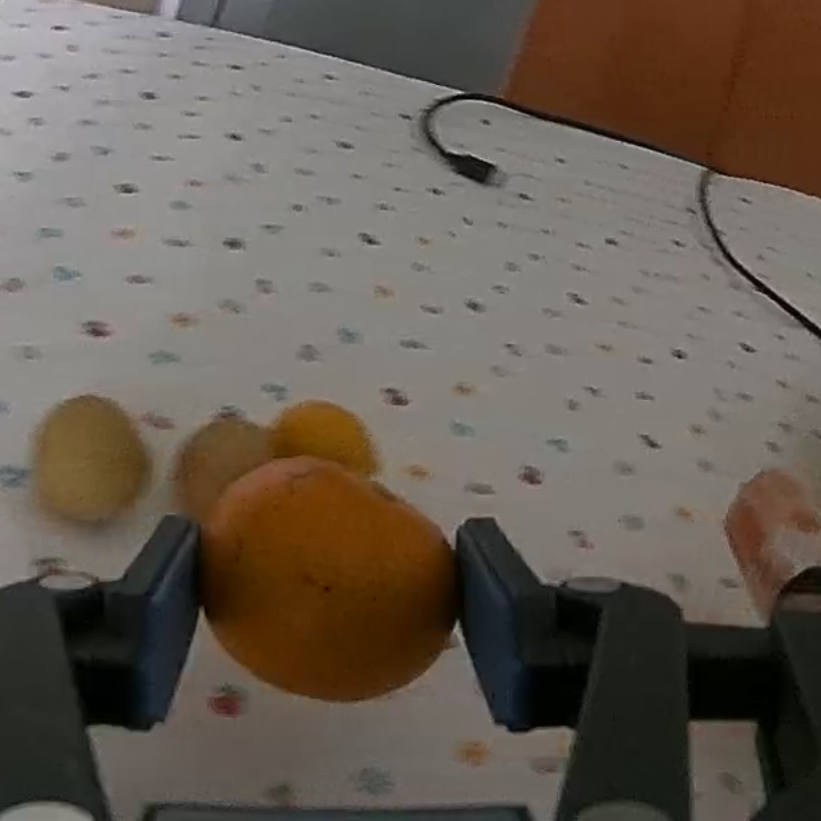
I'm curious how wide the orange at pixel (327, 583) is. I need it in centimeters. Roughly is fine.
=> 4 cm
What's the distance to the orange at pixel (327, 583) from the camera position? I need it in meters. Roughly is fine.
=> 0.13 m
